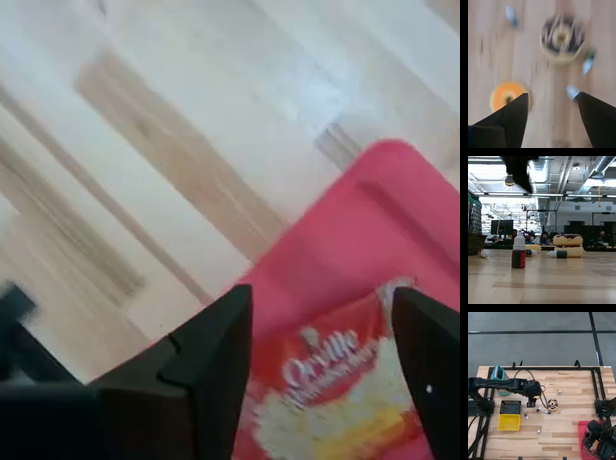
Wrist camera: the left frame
Please state the horizontal and vertical adjustment that aligns the gripper's axis with the popcorn bag seen at (338, 382). Use cm. Return JSON. Positive means right and up.
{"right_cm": 2.1, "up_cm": -12.1}

Is the red tray seen at (413, 218) less than 36 cm from where the fingers end? Return JSON.
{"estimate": true}

By how much should the gripper move forward to bring its tips level with the popcorn bag seen at (338, 382) (cm)? Return JSON.
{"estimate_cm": 11.2}

